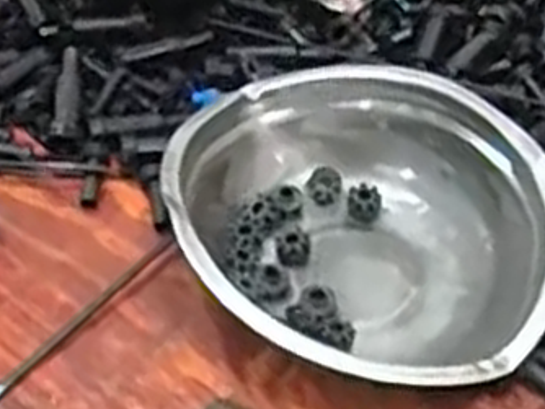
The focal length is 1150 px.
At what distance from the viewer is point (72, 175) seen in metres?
0.66

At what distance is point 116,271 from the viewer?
0.61 metres

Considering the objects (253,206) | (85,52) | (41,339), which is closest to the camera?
(41,339)

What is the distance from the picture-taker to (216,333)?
0.58 meters

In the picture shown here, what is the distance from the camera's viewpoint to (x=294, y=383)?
0.56m

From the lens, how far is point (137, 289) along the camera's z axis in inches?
23.71

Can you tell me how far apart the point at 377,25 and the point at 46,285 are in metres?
0.29

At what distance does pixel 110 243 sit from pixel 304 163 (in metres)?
0.12

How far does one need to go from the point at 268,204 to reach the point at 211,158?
0.04 meters

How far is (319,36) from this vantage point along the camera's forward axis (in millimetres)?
743

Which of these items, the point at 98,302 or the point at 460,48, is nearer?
the point at 98,302

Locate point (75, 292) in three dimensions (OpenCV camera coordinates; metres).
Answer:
(-0.102, 0.046, 0.598)

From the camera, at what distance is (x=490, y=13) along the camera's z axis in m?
0.75

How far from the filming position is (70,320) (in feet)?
1.92

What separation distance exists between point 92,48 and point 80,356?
0.720 feet

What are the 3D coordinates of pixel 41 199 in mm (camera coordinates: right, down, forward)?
(-130, -3, 648)

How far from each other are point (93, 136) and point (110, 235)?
0.07 metres

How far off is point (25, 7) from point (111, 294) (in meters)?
0.24

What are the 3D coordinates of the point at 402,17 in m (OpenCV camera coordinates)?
(0.085, -0.123, 0.749)

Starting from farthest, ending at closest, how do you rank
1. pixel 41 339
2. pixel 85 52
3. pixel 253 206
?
pixel 85 52
pixel 253 206
pixel 41 339

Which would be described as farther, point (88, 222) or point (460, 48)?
point (460, 48)

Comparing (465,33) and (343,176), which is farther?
(465,33)

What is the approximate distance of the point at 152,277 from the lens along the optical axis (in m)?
0.61
